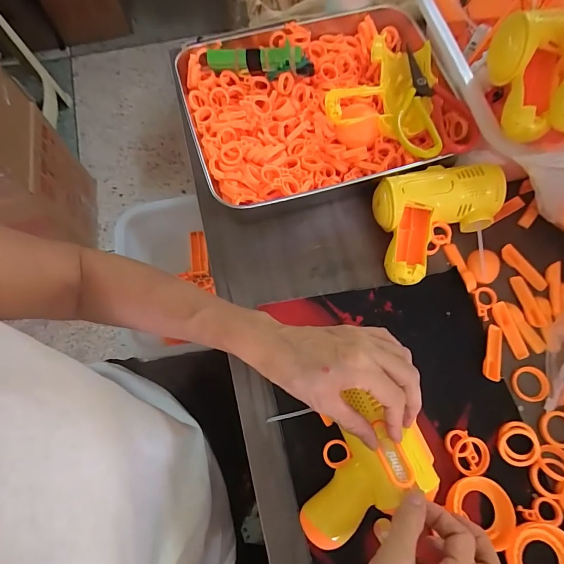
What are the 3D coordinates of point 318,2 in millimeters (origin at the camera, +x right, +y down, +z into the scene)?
(55, -407, 594)

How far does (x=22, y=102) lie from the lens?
1.05 m

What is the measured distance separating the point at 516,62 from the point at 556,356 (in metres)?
0.29

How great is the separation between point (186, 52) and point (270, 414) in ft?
1.43

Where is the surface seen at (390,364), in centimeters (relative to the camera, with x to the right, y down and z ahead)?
(8.3, 6.4, 27.3)

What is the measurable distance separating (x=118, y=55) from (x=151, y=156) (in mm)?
538

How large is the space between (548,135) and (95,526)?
48.6cm

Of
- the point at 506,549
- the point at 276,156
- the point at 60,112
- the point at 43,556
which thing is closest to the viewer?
the point at 43,556

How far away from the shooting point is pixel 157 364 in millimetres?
519

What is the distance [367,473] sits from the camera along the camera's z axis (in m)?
0.30

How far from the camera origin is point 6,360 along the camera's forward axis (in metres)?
0.21

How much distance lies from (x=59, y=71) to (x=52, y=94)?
0.628ft

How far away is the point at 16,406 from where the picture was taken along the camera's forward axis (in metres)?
0.19

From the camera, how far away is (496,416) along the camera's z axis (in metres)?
0.34

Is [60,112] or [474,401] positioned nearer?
[474,401]

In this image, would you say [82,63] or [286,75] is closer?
[286,75]

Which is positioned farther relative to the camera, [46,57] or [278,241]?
[46,57]

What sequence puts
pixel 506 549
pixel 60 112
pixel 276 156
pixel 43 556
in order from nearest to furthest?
pixel 43 556
pixel 506 549
pixel 276 156
pixel 60 112

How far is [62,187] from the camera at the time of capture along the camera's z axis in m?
1.13

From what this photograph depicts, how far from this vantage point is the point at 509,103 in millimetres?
363

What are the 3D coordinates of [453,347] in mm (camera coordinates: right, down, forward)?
(181, 71, 378)

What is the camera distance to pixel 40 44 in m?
1.66

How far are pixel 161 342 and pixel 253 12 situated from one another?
0.55m
